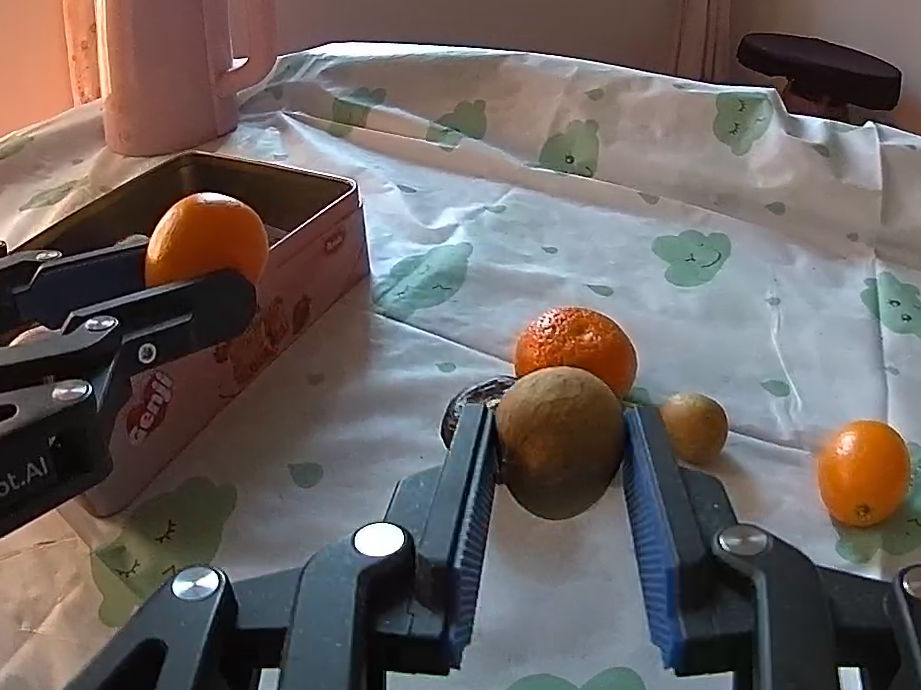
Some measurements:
Which is the far one, the small orange fruit near column 209, row 231 or the round brown fruit near column 559, row 421?
=> the small orange fruit
I'm curious how wide the round brown fruit near column 559, row 421 is. Report lengths in cm.
=> roughly 2.3 centimetres
